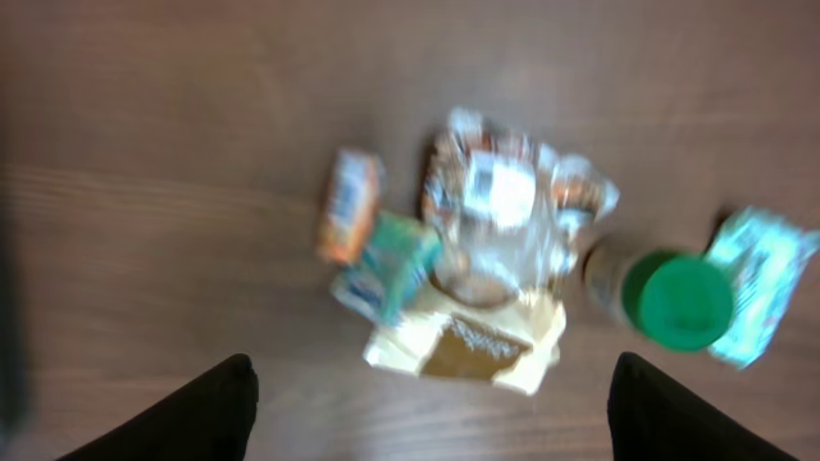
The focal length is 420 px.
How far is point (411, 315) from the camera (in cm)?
30.2
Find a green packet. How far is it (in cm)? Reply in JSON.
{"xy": [377, 286], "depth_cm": 28.5}
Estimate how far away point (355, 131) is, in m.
0.321
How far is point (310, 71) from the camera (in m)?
0.314
